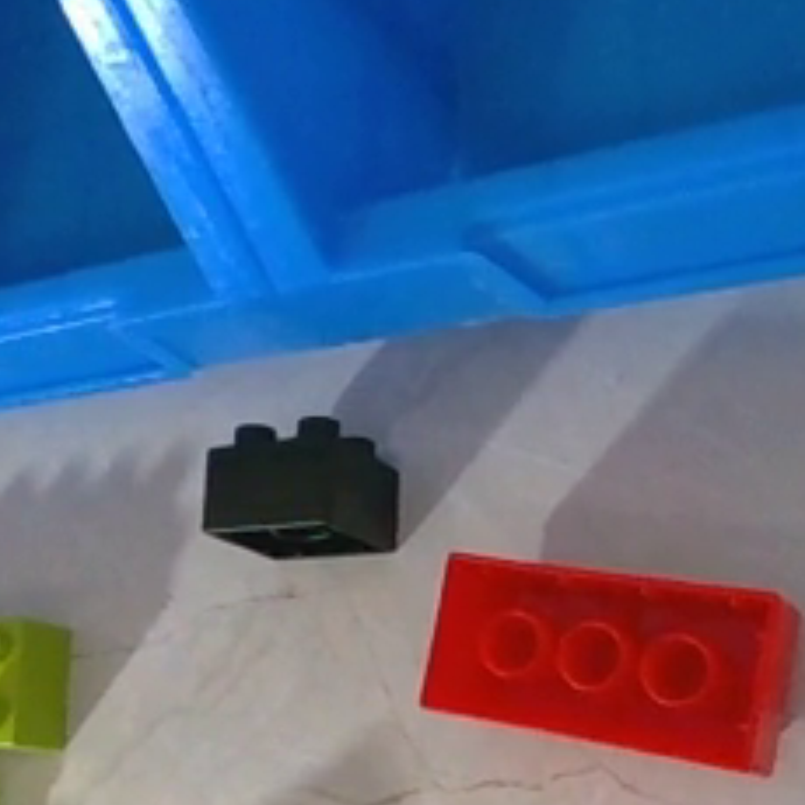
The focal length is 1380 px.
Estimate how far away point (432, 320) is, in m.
0.27
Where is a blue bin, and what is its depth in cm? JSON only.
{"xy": [596, 187], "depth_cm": 23.1}
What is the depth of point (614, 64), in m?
0.29
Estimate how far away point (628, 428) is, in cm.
28.1
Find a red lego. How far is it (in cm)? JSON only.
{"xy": [610, 659], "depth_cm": 25.5}
